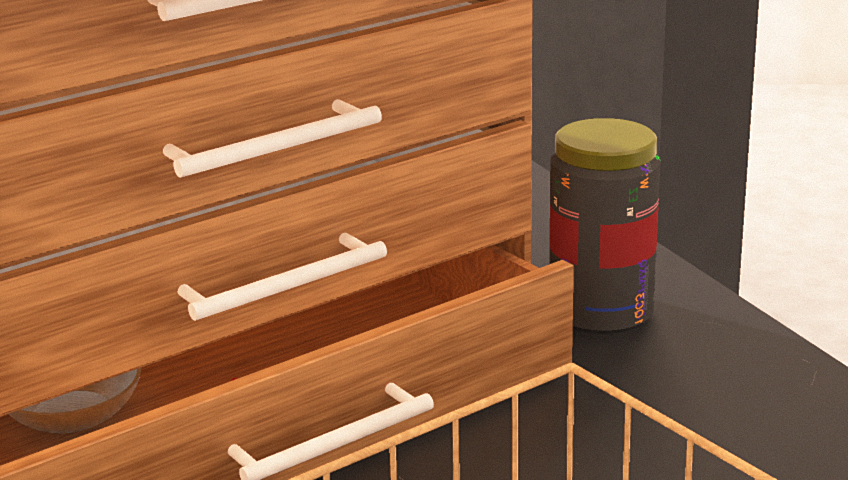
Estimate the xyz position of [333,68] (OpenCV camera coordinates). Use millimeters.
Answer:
(-57, -109, 957)

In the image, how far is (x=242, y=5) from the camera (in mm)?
902

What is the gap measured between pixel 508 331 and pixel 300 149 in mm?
211

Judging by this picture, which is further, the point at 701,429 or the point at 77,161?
the point at 701,429

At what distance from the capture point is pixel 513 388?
0.908 metres

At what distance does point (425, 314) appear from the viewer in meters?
1.018

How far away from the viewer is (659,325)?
1189 millimetres

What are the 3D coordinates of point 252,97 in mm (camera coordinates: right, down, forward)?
(-105, -88, 928)

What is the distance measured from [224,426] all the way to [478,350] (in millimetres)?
202

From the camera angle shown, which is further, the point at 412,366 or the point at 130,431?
the point at 412,366

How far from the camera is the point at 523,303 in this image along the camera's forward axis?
106.4 cm

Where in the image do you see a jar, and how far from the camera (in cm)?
[606,220], 113.2 cm

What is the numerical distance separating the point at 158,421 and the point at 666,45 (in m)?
1.553

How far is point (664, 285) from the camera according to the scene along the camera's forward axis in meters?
1.253

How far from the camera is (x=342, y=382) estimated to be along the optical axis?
0.985 m

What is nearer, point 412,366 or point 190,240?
point 190,240

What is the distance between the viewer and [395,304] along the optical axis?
1.212m

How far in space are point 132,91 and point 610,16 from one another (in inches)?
64.74
